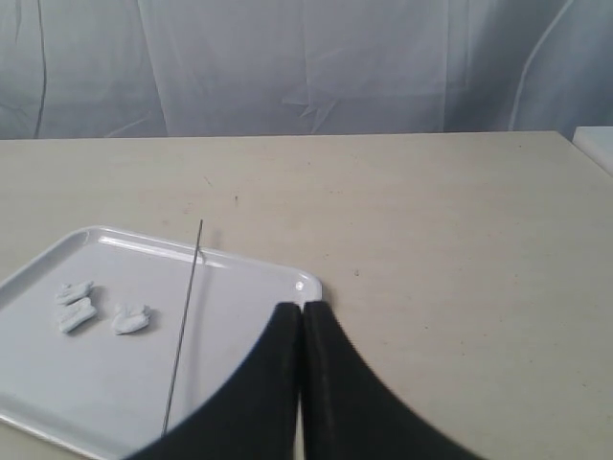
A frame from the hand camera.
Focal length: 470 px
Input: Quick one: depth of the point at [362, 187]? Round it.
Output: 54 centimetres.
Input: What's the range from the camera to the point at [247, 35]? Round it.
Output: 71 centimetres.
Input: How far does the point at [510, 133] lie from the point of view of this shot? Round it.
Output: 66 centimetres.
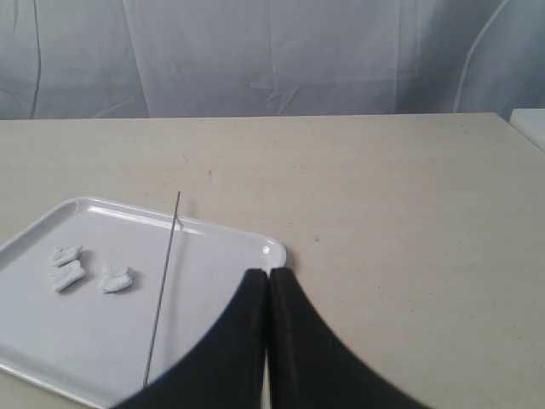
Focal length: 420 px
Input: Quick one: depth of the point at [178, 366]? Round it.
Output: 7 centimetres.
Input: What's the range from the camera to the point at [447, 256]? Round it.
Output: 39 centimetres.
Input: How far does the point at [484, 154] lie from the point of view of this shot? Round it.
Output: 55 centimetres.
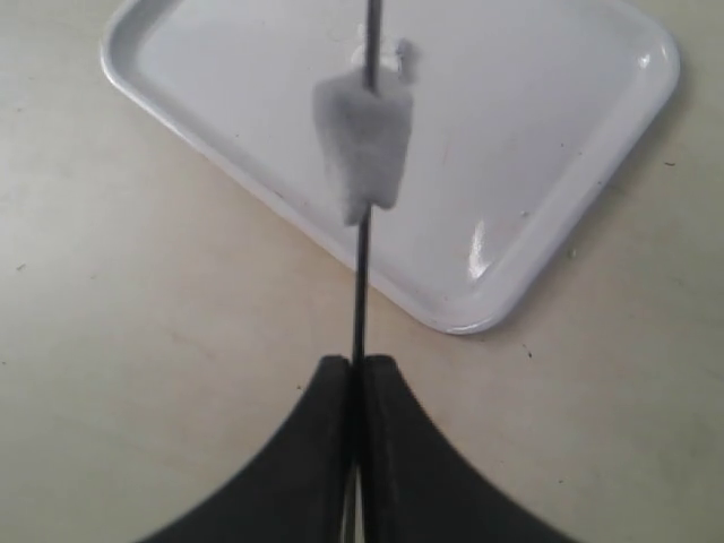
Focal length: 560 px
Input: Quick one: depth of the point at [700, 258]? Round it.
Output: 27 centimetres.
Input: What's the range from the camera to the point at [115, 475]? Round it.
Output: 27 centimetres.
Input: How far does the point at [231, 33] lie from the point of view of this shot? Round it.
Output: 31 centimetres.
